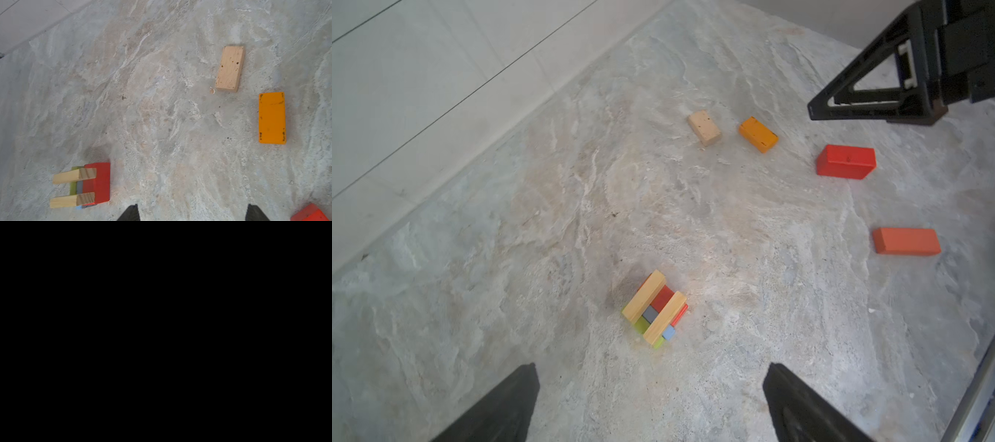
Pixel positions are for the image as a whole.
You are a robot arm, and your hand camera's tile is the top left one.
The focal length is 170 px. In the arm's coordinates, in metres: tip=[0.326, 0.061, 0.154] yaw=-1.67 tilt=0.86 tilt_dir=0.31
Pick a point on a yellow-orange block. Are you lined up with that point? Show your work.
Yellow-orange block: at (272, 117)
Going straight down, the gripper lands at: (237, 192)
Error right in the picture ~ 0.051 m
Error up in the picture ~ 0.080 m
Picture right, in the arm's axes = (cos(yaw), sin(yaw)) = (cos(-1.67), sin(-1.67)) = (-0.099, -0.995)
Picture up, in the arm's axes = (-sin(yaw), cos(yaw)) = (0.995, -0.099)
Move = error right * picture right + error up * picture up = 0.051 * (-0.099, -0.995) + 0.080 * (0.995, -0.099) = (0.075, -0.059) m
New position = tip + move = (0.326, 0.061) + (0.075, -0.059) = (0.401, 0.002) m
Distance to move = sqrt(0.075**2 + (-0.059)**2) = 0.095 m
Lined up (within 0.02 m)? 0.095 >= 0.02, so no
